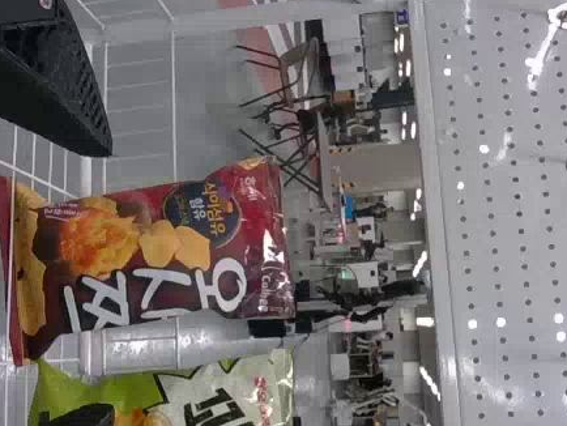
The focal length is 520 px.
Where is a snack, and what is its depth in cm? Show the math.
Position in the image: (162, 251)
Opposite edges: (5, 270), (284, 239)
Span in the image = sqrt((284 - 5)^2 + (270 - 239)^2) = 281 px
True span: about 23.5 cm
Depth = focal length * true span / span in the image = 520 * 23.5 / 281 = 43.5 cm
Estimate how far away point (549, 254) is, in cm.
45.3
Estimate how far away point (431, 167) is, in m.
0.474
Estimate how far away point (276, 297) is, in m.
0.481
